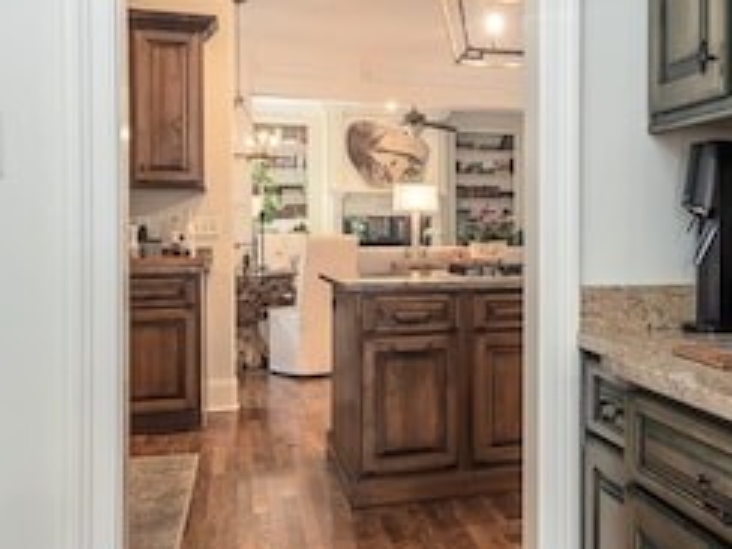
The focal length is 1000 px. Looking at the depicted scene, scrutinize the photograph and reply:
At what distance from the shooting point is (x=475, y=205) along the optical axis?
13351 mm

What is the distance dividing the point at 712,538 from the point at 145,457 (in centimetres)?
424

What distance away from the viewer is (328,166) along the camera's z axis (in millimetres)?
13012

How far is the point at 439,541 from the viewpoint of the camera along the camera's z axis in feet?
11.9

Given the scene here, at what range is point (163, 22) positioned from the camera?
6.16m

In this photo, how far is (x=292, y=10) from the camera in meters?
8.14

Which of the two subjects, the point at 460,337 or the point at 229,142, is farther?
the point at 229,142

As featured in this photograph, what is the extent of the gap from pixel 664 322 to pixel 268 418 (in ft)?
14.7

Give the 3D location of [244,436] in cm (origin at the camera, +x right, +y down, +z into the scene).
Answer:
(-64, 91, 580)

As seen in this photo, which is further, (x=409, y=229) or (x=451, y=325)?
(x=409, y=229)

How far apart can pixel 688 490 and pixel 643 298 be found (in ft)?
2.65

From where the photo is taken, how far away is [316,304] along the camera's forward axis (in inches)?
320

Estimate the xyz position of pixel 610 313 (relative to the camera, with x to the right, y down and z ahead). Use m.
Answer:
(0.53, 0.08, 2.12)

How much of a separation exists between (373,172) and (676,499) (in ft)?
38.4

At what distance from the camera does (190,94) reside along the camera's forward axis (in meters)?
6.27

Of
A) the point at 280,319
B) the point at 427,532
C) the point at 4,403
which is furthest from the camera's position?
the point at 280,319

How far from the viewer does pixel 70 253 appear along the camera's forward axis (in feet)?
6.30

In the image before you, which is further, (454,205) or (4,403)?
(454,205)

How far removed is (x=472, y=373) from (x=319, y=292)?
4.03 m

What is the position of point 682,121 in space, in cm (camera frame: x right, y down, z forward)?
(65, -32, 201)

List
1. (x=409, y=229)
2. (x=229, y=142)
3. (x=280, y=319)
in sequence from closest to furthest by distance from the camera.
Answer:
(x=229, y=142) < (x=280, y=319) < (x=409, y=229)

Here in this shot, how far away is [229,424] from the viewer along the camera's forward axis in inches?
243

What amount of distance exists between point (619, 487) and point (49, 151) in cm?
120
